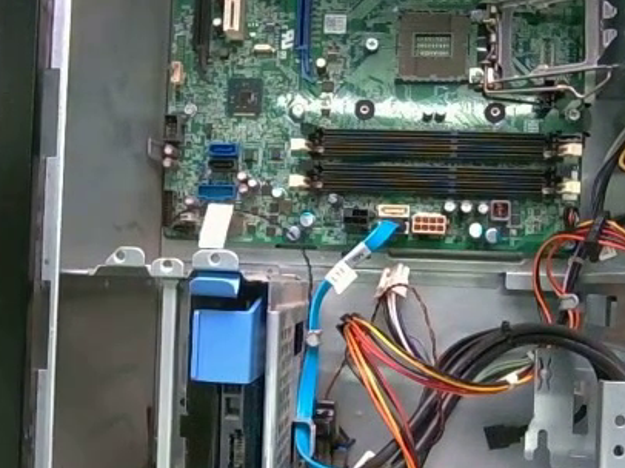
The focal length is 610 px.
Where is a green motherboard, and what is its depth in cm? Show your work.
Position in the image: (345, 50)
Endpoints: (170, 64), (584, 76)
Size in pixels = sqrt((584 - 170)**2 + (76 - 64)**2) = 414 px
Real size ~ 23.8 cm
Distance from the camera = focal length * real size / size in pixels = 610 * 23.8 / 414 = 35.1 cm
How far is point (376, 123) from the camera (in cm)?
35.6
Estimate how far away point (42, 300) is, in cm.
21.7
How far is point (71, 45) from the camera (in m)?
0.269
